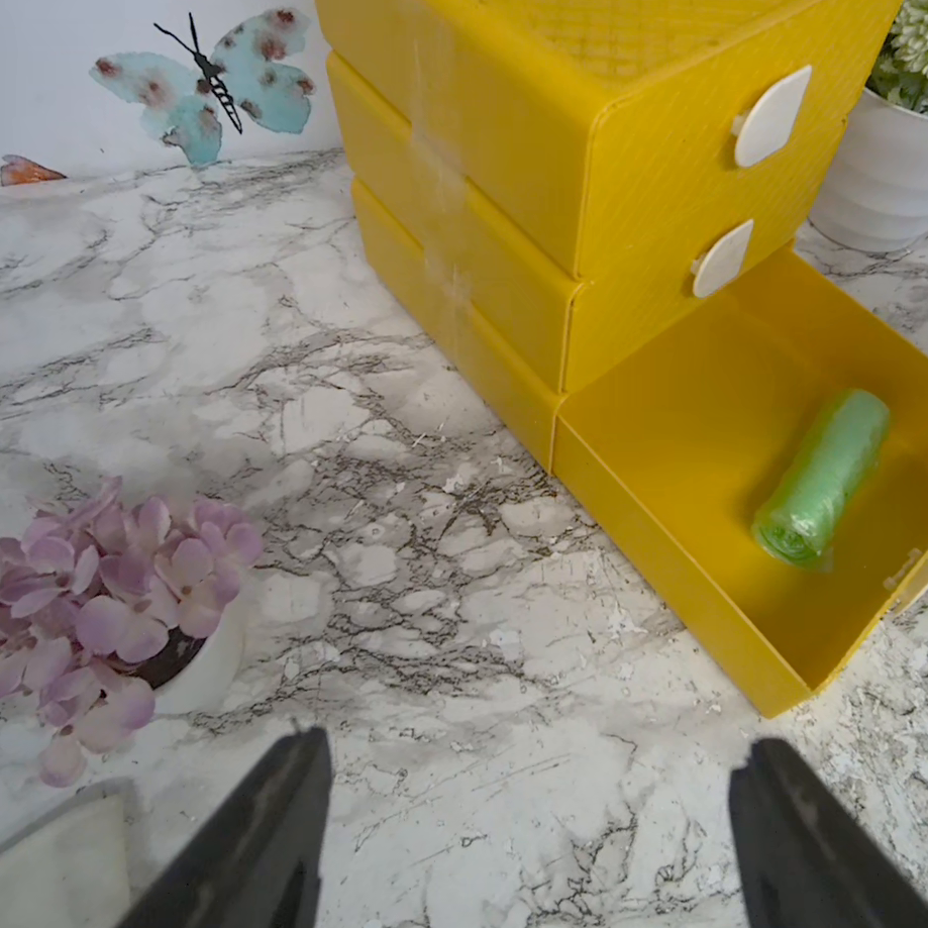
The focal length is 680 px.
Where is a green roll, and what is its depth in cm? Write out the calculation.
Position in the image: (799, 520)
Edge pixels: (777, 558), (869, 393)
Size in the image = sqrt((869 - 777)**2 + (558 - 393)**2) = 189 px
Real size ~ 10.1 cm
Depth = focal length * real size / size in the image = 680 * 10.1 / 189 = 36.3 cm
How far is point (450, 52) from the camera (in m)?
0.26
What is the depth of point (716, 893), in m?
0.29
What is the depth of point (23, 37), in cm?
44.1
